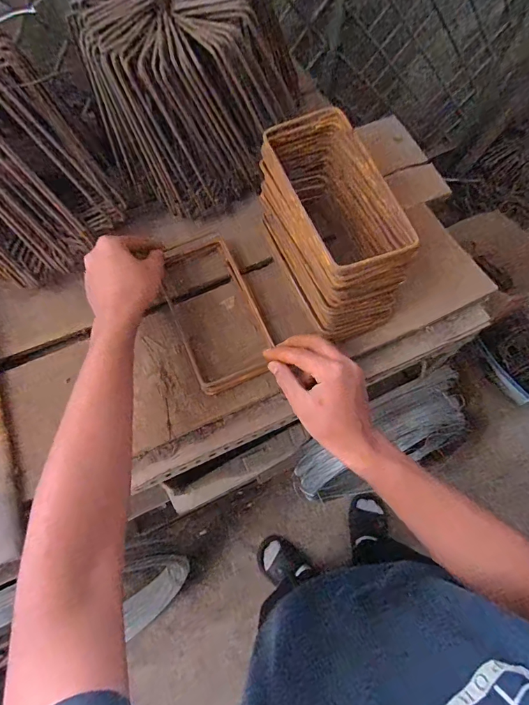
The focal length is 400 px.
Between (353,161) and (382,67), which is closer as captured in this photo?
(353,161)

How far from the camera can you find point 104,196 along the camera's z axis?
0.50m

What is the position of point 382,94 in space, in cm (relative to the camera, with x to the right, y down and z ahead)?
(33.0, -72.4, 111.5)

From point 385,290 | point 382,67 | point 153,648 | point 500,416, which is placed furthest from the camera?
point 500,416

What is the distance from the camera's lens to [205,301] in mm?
524

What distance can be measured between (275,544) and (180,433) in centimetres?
102.2

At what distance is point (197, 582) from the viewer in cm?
127.2

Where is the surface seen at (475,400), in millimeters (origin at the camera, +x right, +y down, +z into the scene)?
(748, 169, 1407)

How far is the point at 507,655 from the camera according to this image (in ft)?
0.86

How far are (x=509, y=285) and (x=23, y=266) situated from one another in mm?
1473

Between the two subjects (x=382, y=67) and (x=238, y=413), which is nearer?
(x=238, y=413)

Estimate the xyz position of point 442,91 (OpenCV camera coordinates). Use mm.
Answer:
(549, -805, 1223)

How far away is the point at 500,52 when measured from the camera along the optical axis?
1.22 m

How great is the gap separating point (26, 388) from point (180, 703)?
1.15 meters

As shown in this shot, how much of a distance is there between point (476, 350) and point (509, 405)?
0.23 m

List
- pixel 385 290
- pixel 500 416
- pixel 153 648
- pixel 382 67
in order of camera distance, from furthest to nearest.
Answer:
pixel 500 416 > pixel 153 648 > pixel 382 67 > pixel 385 290

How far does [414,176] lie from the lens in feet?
2.03

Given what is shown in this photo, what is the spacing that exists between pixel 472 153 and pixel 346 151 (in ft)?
4.25

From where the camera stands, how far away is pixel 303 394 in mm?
422

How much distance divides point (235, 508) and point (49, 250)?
109.5 centimetres

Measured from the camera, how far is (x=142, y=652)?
1159 mm

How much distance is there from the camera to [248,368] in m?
0.47

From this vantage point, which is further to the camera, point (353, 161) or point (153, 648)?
point (153, 648)
